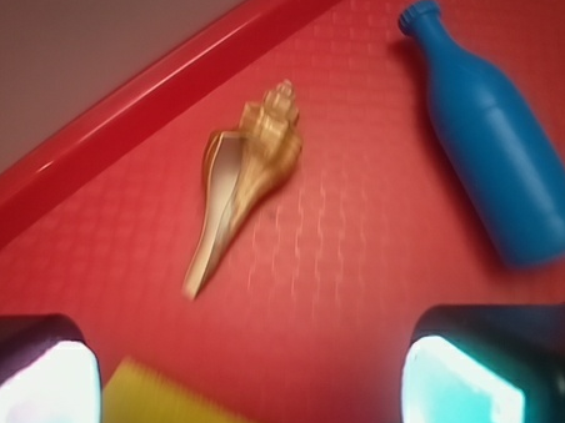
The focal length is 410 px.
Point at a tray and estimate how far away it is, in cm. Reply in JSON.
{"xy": [385, 278], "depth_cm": 15.9}
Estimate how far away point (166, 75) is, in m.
0.17
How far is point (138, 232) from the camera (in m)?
0.17
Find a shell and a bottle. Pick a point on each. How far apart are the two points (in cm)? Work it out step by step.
Shell: pixel (249, 171), depth ≈ 15.0 cm
Bottle: pixel (504, 152), depth ≈ 13.8 cm
Offset in the image plane ≈ 8.8 cm
Depth offset = 15.0 - 13.8 = 1.2 cm
Total distance = sqrt(offset in the image plane^2 + depth offset^2) = sqrt(8.8^2 + 1.2^2) = 8.9 cm
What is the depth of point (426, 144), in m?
0.17
